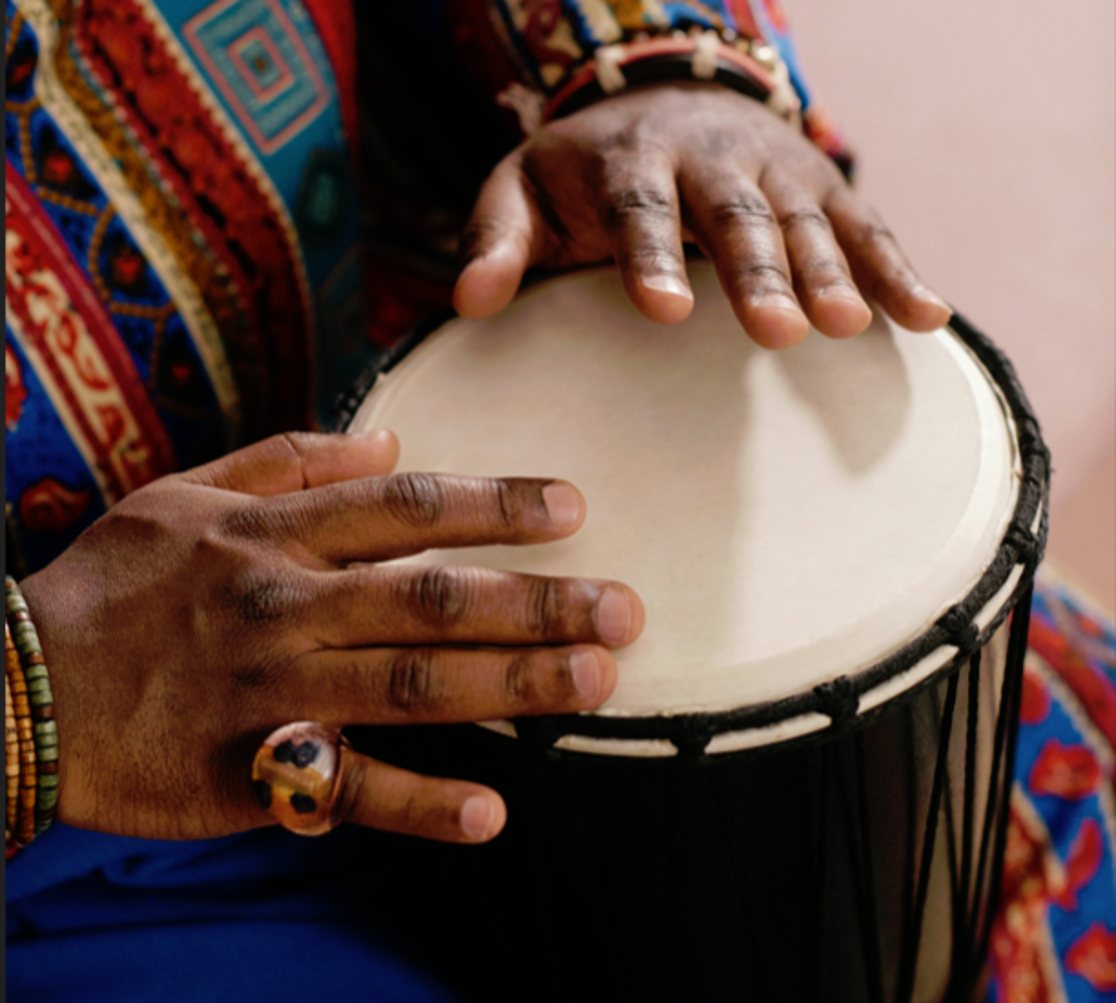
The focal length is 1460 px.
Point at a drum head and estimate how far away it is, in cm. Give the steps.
Position in the image: (726, 476)
Endpoints: (382, 383), (994, 553)
Apparent span = √((994 − 382)² + (553 − 383)²) = 635 px
Physical span ≈ 20.6 cm
Distance from the camera = focal length × physical span / apparent span = 1460 × 20.6 / 635 = 47.4 cm
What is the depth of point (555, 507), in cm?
45.4
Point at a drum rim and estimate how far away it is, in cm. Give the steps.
Position in the image: (857, 682)
Endpoints: (513, 726), (1043, 551)
Apparent span = √((1043 − 513)² + (726 − 551)²) = 558 px
Physical span ≈ 16.7 cm
Distance from the camera = focal length × physical span / apparent span = 1460 × 16.7 / 558 = 43.7 cm
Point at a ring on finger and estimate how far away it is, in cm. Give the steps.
Position in the image: (299, 775)
Endpoints: (298, 834), (303, 721)
Apparent span = √((303 − 298)² + (834 − 721)²) = 113 px
Physical span ≈ 3.4 cm
Distance from the camera = focal length × physical span / apparent span = 1460 × 3.4 / 113 = 43.9 cm
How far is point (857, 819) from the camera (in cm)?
47.3
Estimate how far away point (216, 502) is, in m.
0.485
